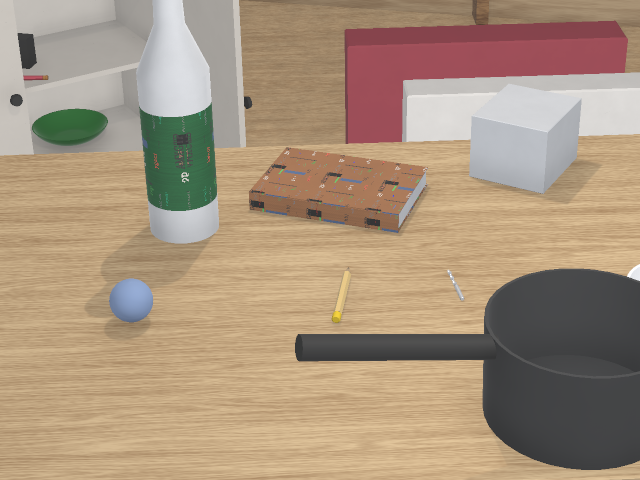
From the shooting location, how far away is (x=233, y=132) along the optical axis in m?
2.91

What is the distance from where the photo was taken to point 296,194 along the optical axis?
150.2 centimetres

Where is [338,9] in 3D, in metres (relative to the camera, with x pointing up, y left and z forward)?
(0.809, -0.065, 4.717)

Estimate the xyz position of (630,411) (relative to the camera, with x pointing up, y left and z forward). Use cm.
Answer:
(-13.9, -25.2, 109.0)

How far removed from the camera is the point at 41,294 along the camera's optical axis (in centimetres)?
137.1

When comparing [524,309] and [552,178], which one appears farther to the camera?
[552,178]

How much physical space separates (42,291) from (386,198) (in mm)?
388

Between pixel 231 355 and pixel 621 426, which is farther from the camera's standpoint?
pixel 231 355

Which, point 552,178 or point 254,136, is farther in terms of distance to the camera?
point 254,136

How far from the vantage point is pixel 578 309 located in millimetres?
1231

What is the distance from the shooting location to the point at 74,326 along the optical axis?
1319mm

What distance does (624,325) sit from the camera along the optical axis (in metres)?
1.22

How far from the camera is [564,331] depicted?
124.3 centimetres

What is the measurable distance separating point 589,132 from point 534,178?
1407 mm

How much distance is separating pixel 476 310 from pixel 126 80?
2205 mm

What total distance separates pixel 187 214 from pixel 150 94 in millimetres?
141

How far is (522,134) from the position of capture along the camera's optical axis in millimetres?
1519
